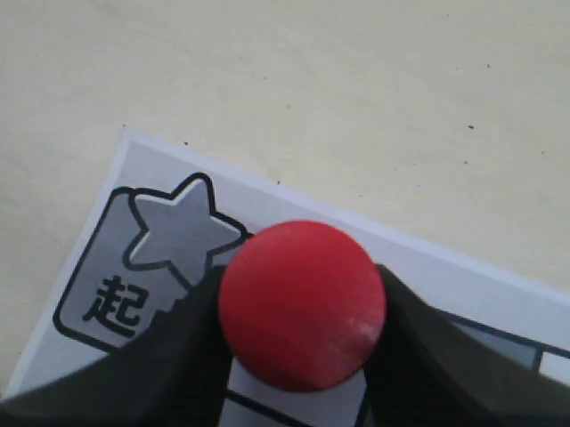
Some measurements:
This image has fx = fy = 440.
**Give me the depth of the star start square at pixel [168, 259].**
Around 14.3 cm

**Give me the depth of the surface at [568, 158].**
Around 15.2 cm

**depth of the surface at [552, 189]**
Around 14.9 cm

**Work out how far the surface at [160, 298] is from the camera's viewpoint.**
Around 14.1 cm

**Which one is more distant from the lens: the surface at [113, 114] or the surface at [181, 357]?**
The surface at [113, 114]

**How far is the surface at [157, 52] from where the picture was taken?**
Around 16.0 cm

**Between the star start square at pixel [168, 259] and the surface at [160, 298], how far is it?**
Around 1.3 cm

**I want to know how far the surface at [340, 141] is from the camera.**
Around 15.3 cm

